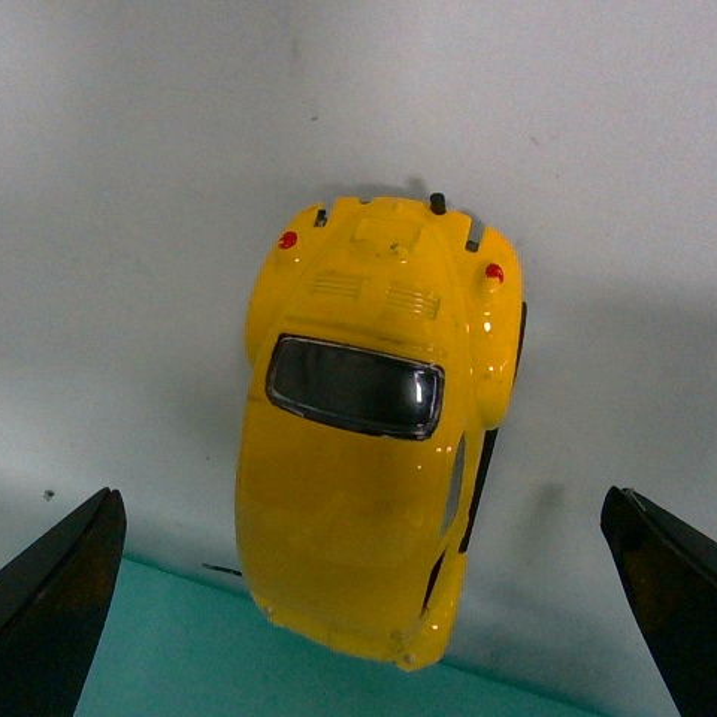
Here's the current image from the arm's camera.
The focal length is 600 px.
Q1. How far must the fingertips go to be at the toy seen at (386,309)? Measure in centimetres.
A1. About 3.4 centimetres.

